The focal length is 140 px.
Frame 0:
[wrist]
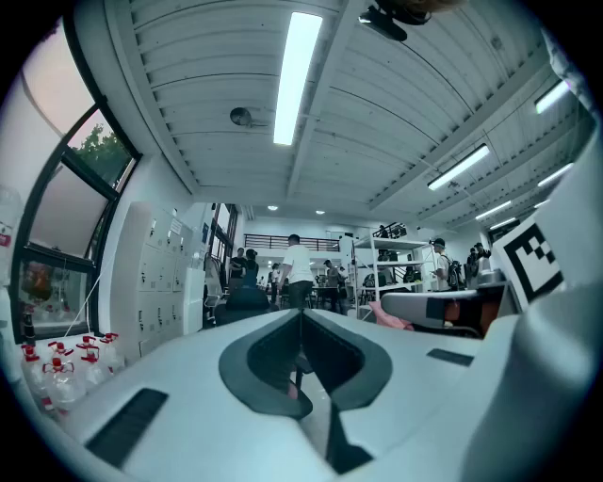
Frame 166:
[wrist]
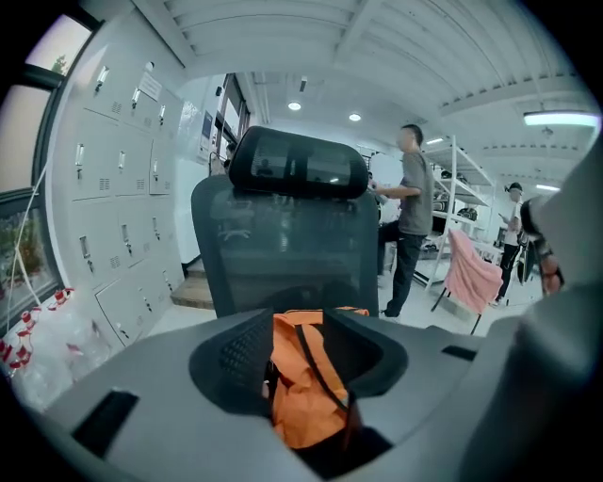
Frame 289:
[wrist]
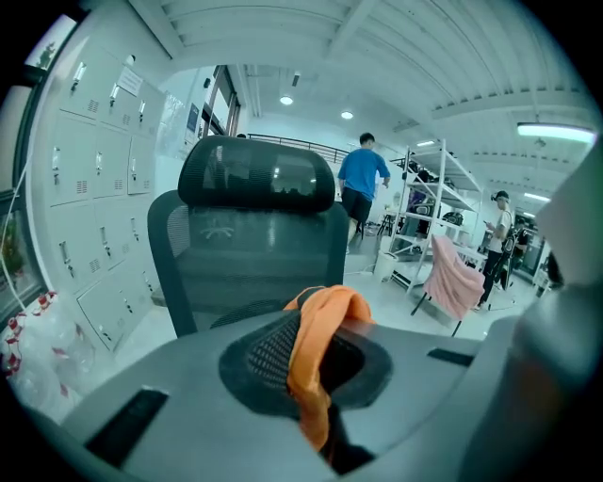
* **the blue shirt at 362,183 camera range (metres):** 1.54
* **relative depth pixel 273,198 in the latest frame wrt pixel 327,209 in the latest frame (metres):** -0.06
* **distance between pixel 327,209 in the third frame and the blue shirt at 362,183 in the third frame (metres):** 1.45
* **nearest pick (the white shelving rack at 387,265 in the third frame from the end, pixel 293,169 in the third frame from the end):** pixel 293,169 in the third frame from the end
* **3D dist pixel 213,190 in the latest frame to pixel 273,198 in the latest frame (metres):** 0.13
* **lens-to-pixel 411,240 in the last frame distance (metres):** 1.71
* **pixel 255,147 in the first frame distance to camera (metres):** 1.72
